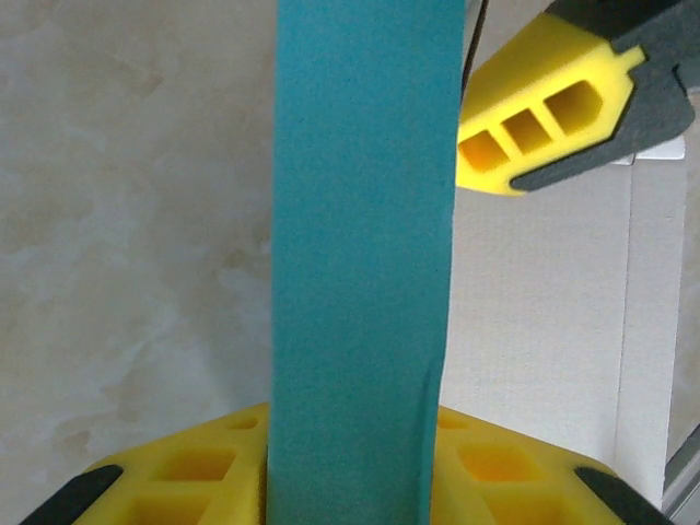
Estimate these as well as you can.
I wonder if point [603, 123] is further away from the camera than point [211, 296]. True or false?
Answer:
false
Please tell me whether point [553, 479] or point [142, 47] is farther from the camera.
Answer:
Point [142, 47] lies farther out.
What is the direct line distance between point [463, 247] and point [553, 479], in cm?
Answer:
Straight line: 16.2 cm.
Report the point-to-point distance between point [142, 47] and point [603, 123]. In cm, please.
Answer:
approx 16.3 cm
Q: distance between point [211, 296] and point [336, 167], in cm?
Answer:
13.1 cm
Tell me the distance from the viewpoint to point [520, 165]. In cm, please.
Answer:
10.7 cm or so.
